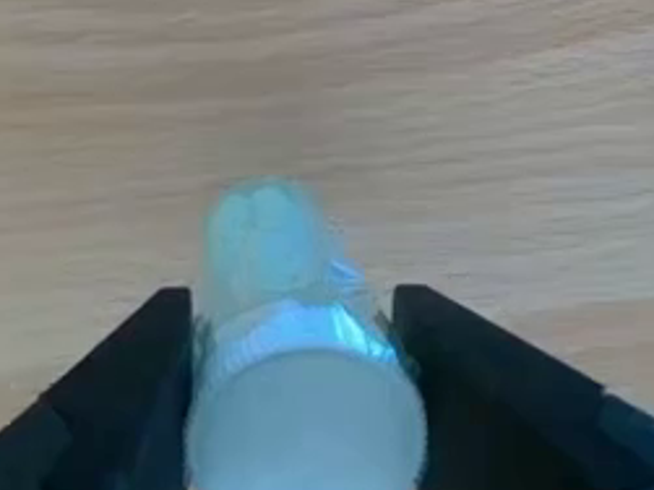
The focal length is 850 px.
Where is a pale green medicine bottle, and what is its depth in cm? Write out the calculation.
Position in the image: (282, 379)
Edge pixels: (197, 356), (407, 371)
Span in pixels = √((407 - 197)² + (371 - 356)²) = 211 px
Physical span ≈ 2.2 cm
Distance from the camera = focal length · physical span / span in pixels = 850 · 2.2 / 211 = 8.9 cm
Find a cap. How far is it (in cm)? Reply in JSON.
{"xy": [295, 452], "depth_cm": 8.8}
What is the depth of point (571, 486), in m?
0.063
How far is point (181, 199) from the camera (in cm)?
15.3
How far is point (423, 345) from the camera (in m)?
0.092
